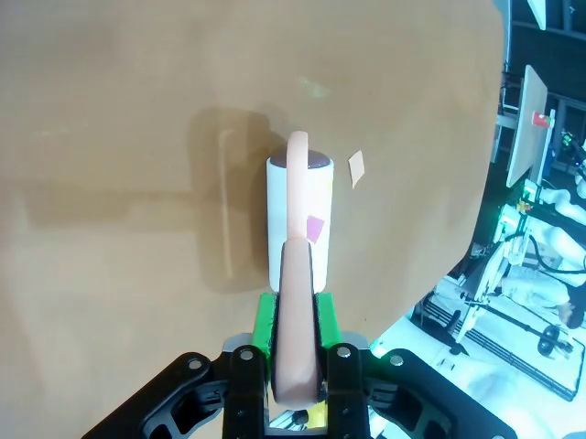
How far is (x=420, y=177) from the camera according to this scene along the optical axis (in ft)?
1.372

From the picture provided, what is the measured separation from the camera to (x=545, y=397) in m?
2.341

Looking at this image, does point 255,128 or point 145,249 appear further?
point 255,128

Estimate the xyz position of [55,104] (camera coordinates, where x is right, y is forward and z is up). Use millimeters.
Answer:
(-115, 124, 58)

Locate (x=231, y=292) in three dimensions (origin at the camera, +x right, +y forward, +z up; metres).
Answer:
(-0.047, 0.250, -0.052)

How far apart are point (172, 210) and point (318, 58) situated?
0.507 feet

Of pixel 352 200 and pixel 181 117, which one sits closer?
pixel 181 117

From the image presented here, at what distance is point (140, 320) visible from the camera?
0.200 metres

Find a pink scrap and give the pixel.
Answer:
(313, 230)

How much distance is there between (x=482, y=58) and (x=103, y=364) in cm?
67.7

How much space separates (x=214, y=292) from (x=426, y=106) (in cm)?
32.6

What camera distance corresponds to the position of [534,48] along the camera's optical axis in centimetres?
298.7

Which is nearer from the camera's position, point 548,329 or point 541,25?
point 541,25

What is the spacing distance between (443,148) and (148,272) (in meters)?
0.426

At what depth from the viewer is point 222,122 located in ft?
0.644

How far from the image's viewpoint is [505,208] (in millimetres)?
1469

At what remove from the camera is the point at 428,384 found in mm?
87

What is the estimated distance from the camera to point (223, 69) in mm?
183
